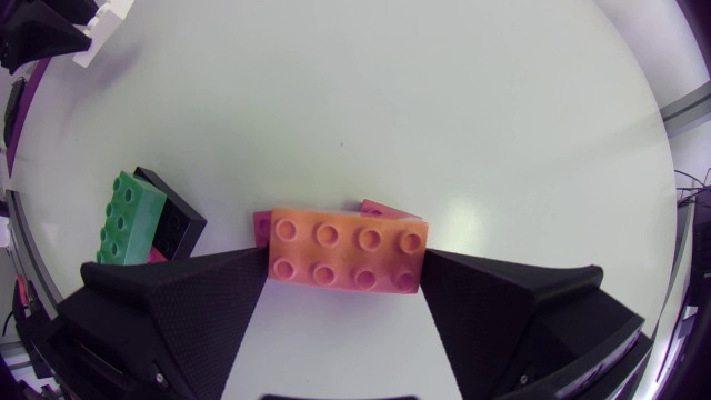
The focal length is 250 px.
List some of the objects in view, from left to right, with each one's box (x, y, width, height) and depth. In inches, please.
1. black toy brick: [134, 167, 73, 93]; 4.7 in
2. pink toy brick: [147, 247, 20, 16]; 4.5 in
3. pink toy brick: [252, 211, 19, 36]; 4.8 in
4. pink toy brick: [360, 199, 61, 21]; 5.3 in

